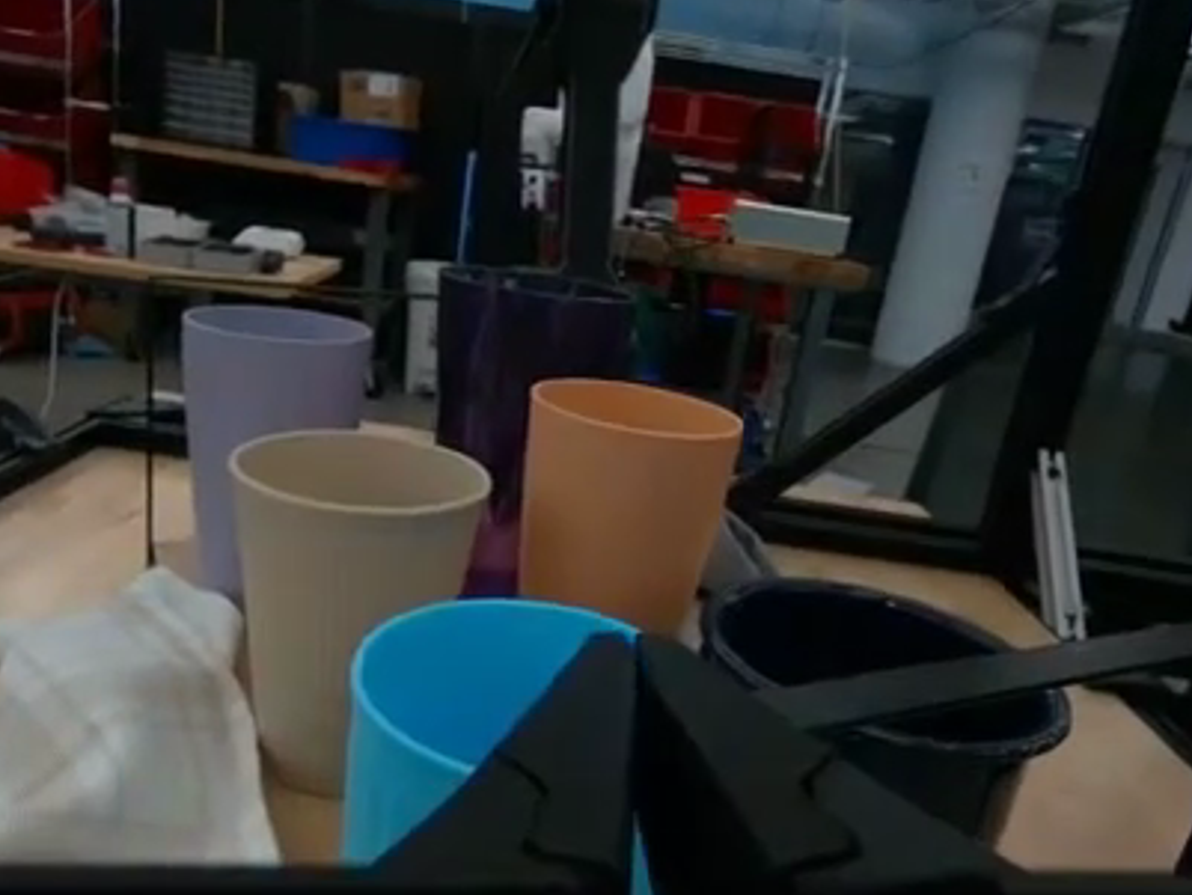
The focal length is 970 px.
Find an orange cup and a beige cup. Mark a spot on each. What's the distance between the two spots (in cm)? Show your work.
Orange cup: pixel (628, 441), depth: about 31.6 cm
Beige cup: pixel (319, 584), depth: about 29.1 cm
Offset across the image: about 10.5 cm
Depth offset = 31.6 - 29.1 = 2.5 cm
Straight-line distance = sqrt(offset across the image^2 + depth offset^2) = sqrt(10.5^2 + 2.5^2) = 10.8 cm
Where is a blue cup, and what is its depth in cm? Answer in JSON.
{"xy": [456, 664], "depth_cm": 26.2}
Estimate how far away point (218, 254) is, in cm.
241.5
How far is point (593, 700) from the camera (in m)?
0.09
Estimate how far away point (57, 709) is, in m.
0.31
